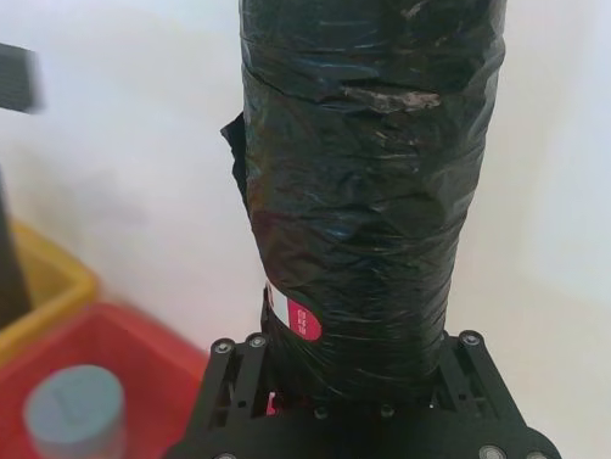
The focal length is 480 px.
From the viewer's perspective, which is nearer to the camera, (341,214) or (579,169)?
(341,214)

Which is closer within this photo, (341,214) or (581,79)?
(341,214)

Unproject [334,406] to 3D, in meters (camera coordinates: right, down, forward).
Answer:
(0.007, 0.042, 0.116)

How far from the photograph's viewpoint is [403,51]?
0.074 meters

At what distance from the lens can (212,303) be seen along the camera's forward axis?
12.19 inches

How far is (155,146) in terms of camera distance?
0.270 m

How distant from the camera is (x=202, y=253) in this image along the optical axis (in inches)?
11.48

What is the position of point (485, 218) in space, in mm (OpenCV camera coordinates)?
(70, -4, 186)

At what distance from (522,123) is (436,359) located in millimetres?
90

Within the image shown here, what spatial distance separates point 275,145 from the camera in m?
0.089

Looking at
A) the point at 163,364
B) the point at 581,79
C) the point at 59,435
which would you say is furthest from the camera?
the point at 163,364

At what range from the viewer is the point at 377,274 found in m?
0.095

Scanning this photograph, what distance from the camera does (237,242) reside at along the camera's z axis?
27.0 centimetres

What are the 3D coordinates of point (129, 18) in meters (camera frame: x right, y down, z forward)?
(-0.087, -0.104, 0.235)

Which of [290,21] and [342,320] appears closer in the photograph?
[290,21]

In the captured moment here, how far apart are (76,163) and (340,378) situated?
273 millimetres

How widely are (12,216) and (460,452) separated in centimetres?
42.1

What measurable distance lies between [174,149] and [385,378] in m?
0.191

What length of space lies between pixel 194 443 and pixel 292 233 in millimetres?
53

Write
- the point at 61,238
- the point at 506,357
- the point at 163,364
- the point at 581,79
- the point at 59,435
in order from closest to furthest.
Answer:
the point at 581,79 → the point at 506,357 → the point at 59,435 → the point at 163,364 → the point at 61,238

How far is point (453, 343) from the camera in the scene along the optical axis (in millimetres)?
143

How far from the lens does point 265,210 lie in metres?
0.098

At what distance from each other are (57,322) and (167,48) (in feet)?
0.712
